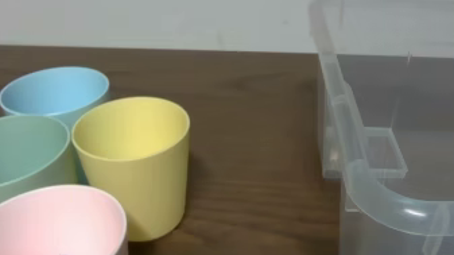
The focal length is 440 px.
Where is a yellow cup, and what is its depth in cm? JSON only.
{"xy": [132, 134], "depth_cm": 33.2}
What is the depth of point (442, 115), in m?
0.443
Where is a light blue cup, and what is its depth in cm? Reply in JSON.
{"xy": [59, 92], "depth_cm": 35.9}
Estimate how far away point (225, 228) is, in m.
0.331
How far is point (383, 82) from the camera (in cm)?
41.8
